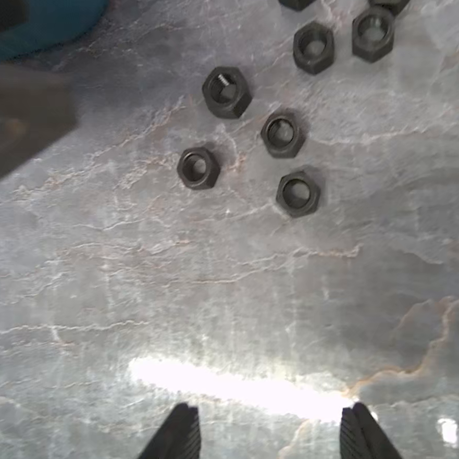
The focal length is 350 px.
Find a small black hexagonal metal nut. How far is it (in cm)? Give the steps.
Location: (199, 169)
Edge pixels: (179, 160), (217, 176)
Apparent size = √((217 - 179)² + (176 - 160)²) = 41 px
Real size ≈ 2.4 cm
Distance from the camera = focal length · real size / apparent size = 350 · 2.4 / 41 = 20.5 cm
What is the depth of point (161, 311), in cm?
20.4
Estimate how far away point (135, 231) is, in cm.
21.2
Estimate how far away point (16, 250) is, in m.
0.232
